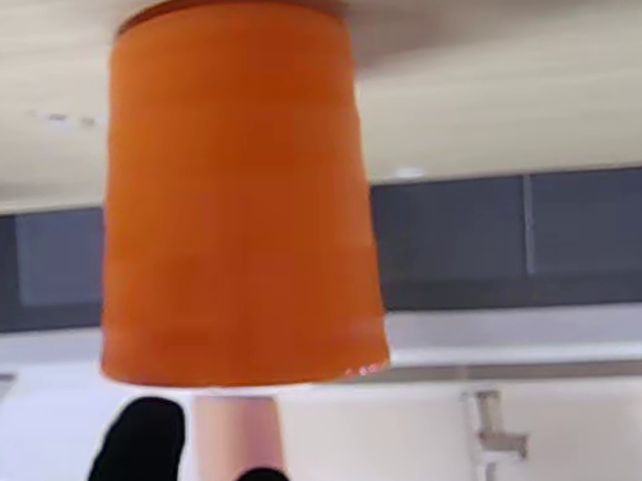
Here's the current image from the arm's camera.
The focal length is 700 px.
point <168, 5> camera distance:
146 mm
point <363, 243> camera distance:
155 mm
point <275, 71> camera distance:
145 mm
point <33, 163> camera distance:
307 mm
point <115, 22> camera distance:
155 mm
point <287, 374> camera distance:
134 mm
